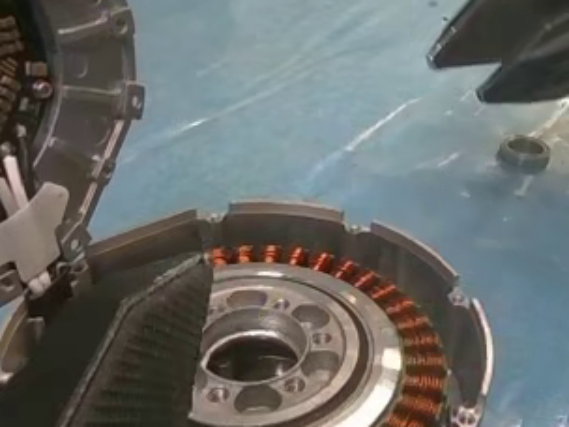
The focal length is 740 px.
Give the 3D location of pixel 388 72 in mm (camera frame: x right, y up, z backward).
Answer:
(52, 70, -364)

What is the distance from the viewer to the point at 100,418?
0.232 feet

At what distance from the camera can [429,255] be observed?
0.16 meters

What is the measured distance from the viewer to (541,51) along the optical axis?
24.4cm

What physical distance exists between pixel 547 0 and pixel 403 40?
14.1cm

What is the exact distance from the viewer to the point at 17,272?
0.15 meters

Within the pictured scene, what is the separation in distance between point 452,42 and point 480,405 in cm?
18.7

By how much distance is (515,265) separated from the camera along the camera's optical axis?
0.22m

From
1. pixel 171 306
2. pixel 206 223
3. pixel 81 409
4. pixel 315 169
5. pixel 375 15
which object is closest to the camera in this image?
pixel 81 409

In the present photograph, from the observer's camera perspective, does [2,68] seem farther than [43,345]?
Yes

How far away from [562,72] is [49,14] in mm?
174

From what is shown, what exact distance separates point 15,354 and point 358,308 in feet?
0.22

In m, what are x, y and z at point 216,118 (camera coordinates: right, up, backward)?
(-0.027, 0.039, -0.315)

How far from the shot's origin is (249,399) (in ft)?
0.46

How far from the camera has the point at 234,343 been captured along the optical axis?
15.3cm

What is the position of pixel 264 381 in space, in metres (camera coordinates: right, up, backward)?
(-0.003, -0.031, -0.140)

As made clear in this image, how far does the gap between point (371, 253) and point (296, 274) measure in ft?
0.06

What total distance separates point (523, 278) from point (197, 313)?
0.14 meters

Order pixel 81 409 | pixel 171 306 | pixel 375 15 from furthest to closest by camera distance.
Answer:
pixel 375 15
pixel 171 306
pixel 81 409

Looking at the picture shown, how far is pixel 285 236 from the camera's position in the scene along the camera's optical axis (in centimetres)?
18.3

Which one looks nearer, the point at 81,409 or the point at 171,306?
the point at 81,409

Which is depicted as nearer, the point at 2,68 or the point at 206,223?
the point at 2,68

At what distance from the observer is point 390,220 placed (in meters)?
0.25
